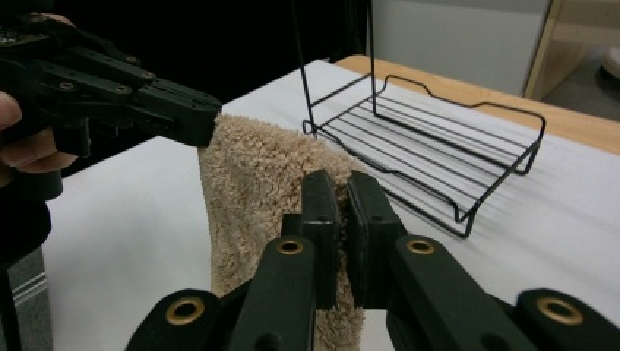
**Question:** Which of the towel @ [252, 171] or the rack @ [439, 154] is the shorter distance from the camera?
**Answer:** The towel, by the look of it.

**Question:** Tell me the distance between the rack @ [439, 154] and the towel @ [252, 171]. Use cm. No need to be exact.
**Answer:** Just about 27 cm.

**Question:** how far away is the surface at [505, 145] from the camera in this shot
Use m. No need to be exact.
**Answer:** It's roughly 0.35 m from the lens.

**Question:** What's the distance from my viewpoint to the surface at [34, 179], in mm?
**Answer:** Its depth is about 200 mm.

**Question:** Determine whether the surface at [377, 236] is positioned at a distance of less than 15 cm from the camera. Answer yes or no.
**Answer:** Yes.

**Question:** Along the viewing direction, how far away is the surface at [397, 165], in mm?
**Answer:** Looks like 356 mm.

